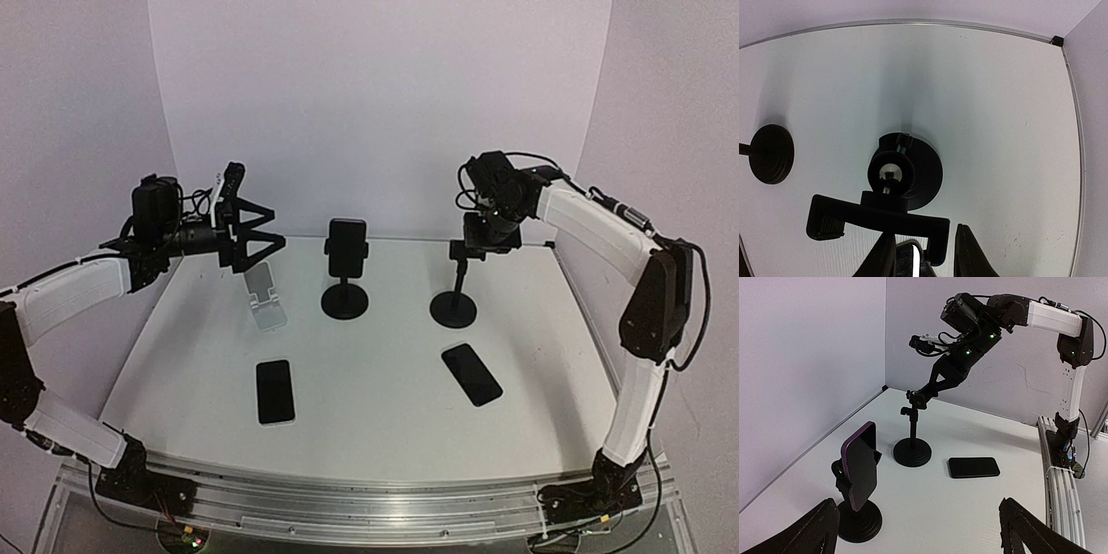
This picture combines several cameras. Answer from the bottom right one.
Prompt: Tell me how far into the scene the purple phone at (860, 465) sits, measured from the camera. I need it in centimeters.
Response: 25.8

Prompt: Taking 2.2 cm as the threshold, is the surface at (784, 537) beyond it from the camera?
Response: yes

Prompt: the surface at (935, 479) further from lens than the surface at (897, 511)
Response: yes

